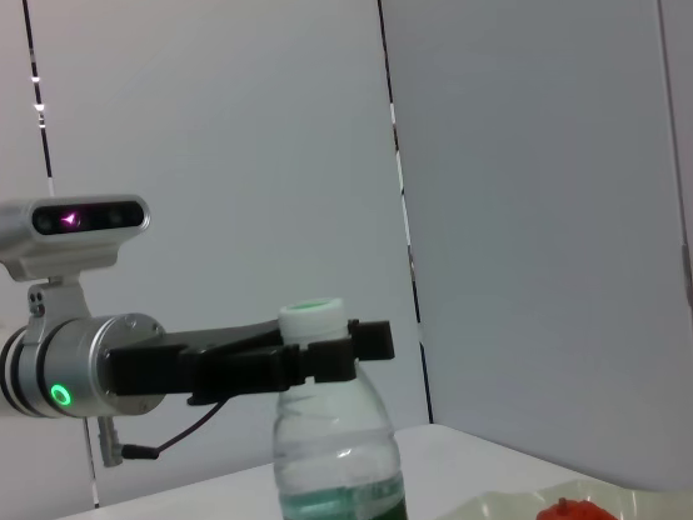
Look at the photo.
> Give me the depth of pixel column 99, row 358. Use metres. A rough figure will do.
0.38 m
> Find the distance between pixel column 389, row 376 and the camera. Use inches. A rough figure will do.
37 in
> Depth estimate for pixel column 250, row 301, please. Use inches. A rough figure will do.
35 in
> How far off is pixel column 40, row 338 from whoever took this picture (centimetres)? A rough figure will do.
41 cm
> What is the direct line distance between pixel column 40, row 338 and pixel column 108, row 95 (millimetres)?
488 mm
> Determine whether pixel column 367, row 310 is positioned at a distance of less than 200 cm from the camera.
Yes
